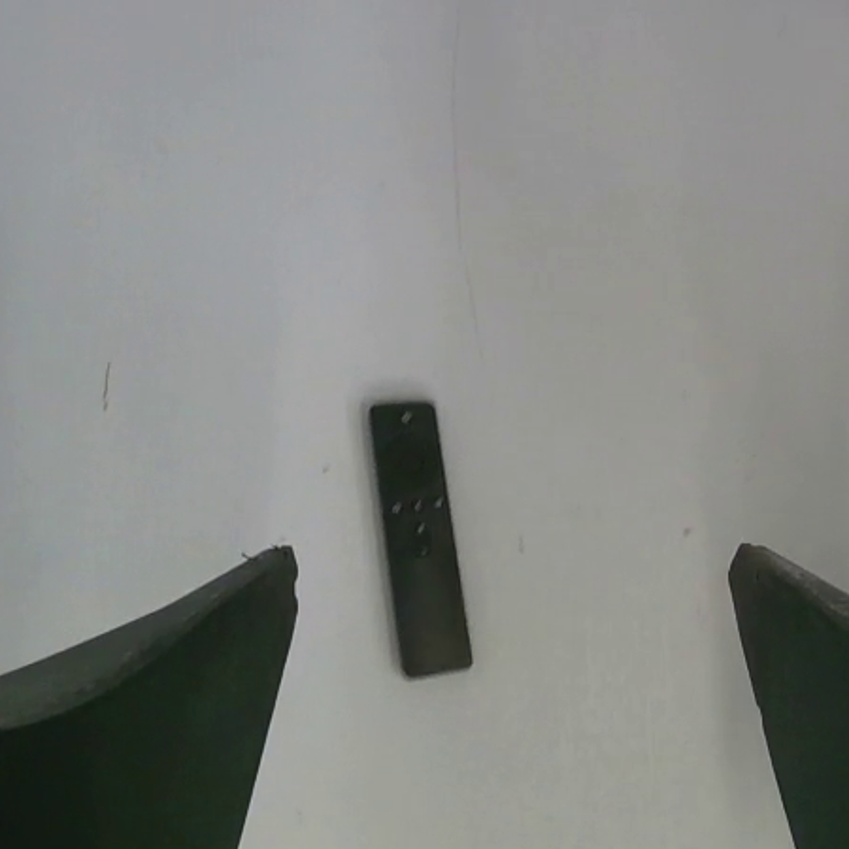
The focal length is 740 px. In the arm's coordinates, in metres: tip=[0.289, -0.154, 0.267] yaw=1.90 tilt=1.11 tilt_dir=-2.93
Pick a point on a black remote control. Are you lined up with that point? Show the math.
Black remote control: at (417, 532)
Where the gripper would land if lowered straight down: (410, 590)
Offset right in the picture ≈ 0.004 m
Offset up in the picture ≈ 0.030 m
Picture right, in the arm's axes = (cos(yaw), sin(yaw)) = (cos(1.90), sin(1.90)) = (-0.323, 0.946)
Picture up, in the arm's axes = (-sin(yaw), cos(yaw)) = (-0.946, -0.323)
Move = offset right × picture right + offset up × picture up = 0.004 × (-0.323, 0.946) + 0.030 × (-0.946, -0.323) = (-0.030, -0.006) m
Target = tip + move = (0.289, -0.154) + (-0.030, -0.006) = (0.259, -0.160) m
Distance to move = √((-0.030)² + (-0.006)²) = 0.031 m
Lined up (within 0.02 m)? 0.031 ≥ 0.02, so no
